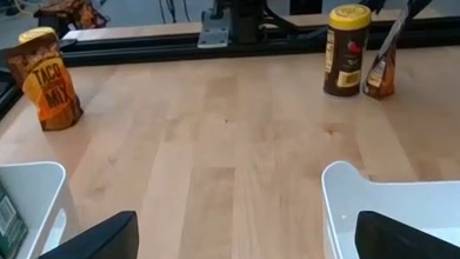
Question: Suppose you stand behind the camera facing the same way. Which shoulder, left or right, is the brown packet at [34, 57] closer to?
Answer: left

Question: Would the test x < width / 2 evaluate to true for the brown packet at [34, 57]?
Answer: yes

